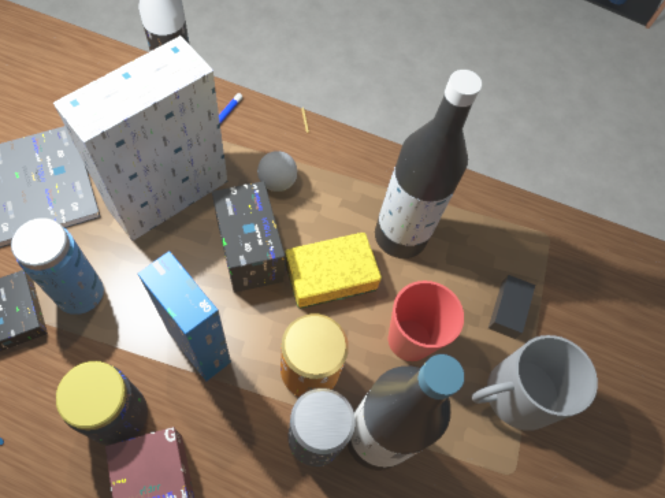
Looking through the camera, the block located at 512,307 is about 758mm away.
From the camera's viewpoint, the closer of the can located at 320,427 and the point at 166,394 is the can located at 320,427.
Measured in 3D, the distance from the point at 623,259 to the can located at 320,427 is 525mm.
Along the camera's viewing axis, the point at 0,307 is 688mm out.
